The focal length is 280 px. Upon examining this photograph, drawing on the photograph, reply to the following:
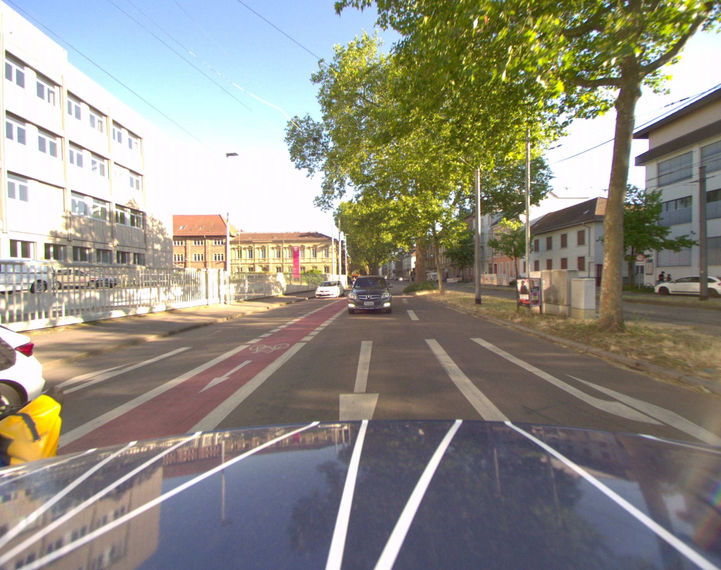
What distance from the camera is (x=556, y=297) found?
8676 mm

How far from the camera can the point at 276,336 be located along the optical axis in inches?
322

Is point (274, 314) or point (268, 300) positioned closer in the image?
point (274, 314)

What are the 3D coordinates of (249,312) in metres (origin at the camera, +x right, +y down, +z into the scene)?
(-5.59, 1.37, 14.13)

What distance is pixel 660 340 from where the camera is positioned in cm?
565

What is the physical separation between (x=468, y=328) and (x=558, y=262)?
126 ft

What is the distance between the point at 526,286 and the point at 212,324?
1101 cm

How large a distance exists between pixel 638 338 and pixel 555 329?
1785 mm

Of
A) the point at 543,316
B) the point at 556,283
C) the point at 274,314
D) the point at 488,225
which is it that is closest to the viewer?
the point at 556,283

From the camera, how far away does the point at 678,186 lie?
933 inches

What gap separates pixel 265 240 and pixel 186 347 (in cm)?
5981

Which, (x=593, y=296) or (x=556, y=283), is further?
(x=556, y=283)

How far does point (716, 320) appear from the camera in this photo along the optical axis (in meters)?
9.94

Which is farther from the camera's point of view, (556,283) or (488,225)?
(488,225)

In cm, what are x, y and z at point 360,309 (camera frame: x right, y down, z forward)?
(-1, 98, 1094)

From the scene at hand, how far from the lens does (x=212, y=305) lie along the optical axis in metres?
15.5

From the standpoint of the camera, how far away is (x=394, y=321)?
10443mm

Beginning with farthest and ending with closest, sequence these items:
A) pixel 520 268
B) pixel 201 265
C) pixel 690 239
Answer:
pixel 201 265
pixel 520 268
pixel 690 239

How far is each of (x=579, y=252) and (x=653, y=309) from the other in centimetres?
2568

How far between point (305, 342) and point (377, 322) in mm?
3467

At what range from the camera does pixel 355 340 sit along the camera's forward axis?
7.33 meters

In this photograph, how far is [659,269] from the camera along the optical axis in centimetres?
2547

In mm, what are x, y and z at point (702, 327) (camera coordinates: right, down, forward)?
(11038, 1365, 8759)
